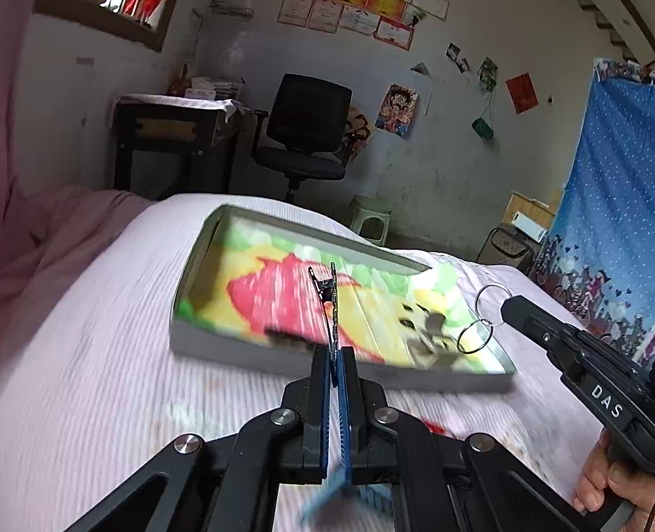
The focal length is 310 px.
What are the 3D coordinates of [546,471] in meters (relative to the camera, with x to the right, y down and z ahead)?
(0.206, 0.191, 0.186)

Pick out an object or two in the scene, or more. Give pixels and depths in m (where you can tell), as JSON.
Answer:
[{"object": "dark hair clip", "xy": [329, 300]}, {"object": "pink bedspread", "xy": [86, 378], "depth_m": 0.149}, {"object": "shallow box", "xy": [412, 375], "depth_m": 0.235}]

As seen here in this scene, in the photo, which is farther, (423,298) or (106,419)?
(423,298)

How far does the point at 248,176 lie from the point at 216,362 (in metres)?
2.003

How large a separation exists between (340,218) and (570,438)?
214.1 centimetres

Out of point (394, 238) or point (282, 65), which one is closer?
point (282, 65)

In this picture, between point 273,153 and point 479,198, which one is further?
point 479,198

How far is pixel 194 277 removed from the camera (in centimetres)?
26.7

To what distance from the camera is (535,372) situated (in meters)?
0.352

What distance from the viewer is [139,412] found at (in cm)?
14.4

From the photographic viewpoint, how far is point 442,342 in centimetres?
28.3

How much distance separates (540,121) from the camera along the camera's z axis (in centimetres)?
210.2

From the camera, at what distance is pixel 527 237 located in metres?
1.459

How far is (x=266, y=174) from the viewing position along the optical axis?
203.3 centimetres

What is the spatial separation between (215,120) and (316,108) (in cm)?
100.7

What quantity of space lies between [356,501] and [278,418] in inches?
4.63

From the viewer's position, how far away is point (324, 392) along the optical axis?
85mm

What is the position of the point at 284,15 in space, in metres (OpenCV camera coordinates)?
(-0.291, -1.665, 1.535)
